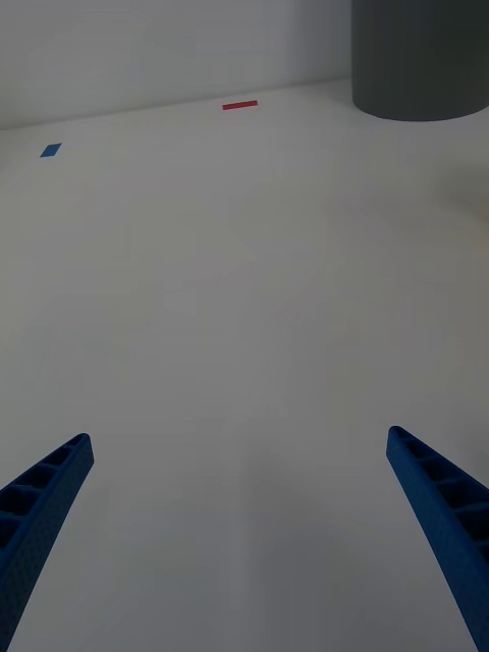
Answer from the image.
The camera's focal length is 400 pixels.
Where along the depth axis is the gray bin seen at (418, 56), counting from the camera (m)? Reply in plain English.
Along the camera's viewing axis, the gray bin seen at (418, 56) is 0.38m out.
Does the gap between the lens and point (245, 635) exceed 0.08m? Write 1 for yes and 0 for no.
1
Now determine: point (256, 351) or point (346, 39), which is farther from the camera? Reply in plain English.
Between point (256, 351) and point (346, 39), the greater distance from the camera belongs to point (346, 39).
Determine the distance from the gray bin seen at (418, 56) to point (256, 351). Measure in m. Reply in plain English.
Measured in 3D, the distance from the gray bin seen at (418, 56) to point (256, 351) is 0.35m.
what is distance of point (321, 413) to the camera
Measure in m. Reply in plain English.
Point (321, 413) has a depth from the camera of 0.20m.
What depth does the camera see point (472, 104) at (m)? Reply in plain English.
Along the camera's viewing axis, point (472, 104) is 0.41m out.
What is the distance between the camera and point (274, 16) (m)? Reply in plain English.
Relative to the camera, point (274, 16) sits at a depth of 0.48m.
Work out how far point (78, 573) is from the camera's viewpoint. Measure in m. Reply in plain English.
The camera's distance to point (78, 573) comes out to 0.17m.
